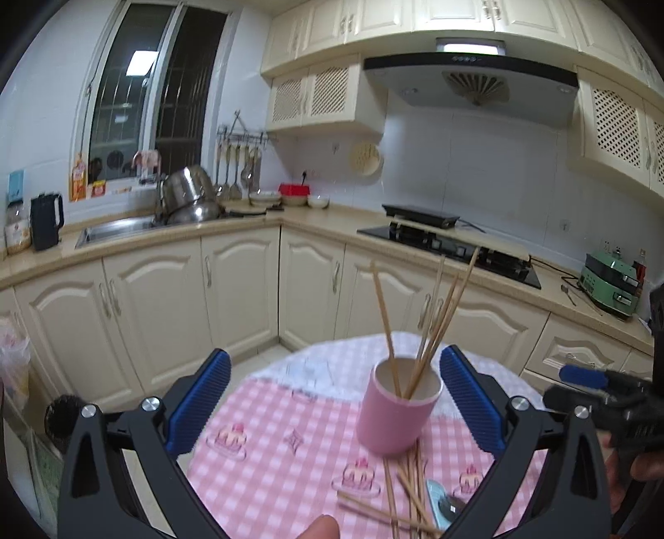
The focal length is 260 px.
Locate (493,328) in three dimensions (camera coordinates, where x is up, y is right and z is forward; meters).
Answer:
(-0.169, 0.526, 0.719)

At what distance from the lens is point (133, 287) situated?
74.1 cm

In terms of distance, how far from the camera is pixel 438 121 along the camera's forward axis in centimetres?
114.1

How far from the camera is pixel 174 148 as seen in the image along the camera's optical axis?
120.4cm

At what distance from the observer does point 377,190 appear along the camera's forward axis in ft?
4.920

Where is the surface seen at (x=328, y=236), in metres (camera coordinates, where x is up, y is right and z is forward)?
(0.173, -0.025, 1.079)

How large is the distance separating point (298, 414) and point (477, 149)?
1.387 m

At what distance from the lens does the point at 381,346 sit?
0.476 meters

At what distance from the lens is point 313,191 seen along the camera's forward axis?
1825 mm

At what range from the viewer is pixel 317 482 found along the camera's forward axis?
0.708ft

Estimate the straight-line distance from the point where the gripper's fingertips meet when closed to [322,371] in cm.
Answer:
29.3

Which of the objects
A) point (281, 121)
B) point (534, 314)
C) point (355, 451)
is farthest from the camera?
point (281, 121)

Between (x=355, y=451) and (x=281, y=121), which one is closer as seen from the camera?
(x=355, y=451)

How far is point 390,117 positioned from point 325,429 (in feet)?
5.211

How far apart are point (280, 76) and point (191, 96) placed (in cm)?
63.4

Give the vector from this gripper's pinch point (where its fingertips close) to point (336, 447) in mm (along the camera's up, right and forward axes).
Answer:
(-176, 3, 135)

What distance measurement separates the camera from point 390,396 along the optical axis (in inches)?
8.87

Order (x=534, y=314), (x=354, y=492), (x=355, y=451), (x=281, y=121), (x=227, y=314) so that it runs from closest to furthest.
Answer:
(x=354, y=492) < (x=355, y=451) < (x=534, y=314) < (x=227, y=314) < (x=281, y=121)

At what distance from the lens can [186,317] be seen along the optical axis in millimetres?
971

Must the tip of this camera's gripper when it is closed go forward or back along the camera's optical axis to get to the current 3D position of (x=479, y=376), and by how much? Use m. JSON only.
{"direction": "back", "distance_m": 0.050}

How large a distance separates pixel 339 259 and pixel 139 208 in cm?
116.0

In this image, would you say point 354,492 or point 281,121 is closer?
point 354,492

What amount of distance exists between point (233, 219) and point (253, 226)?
0.336ft

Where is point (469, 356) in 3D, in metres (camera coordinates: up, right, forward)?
(-0.162, 0.277, 0.455)

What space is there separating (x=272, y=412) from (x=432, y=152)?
1413mm

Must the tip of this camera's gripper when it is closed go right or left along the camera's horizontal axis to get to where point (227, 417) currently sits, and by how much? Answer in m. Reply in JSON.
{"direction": "left", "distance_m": 0.143}

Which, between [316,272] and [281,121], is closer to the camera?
[316,272]
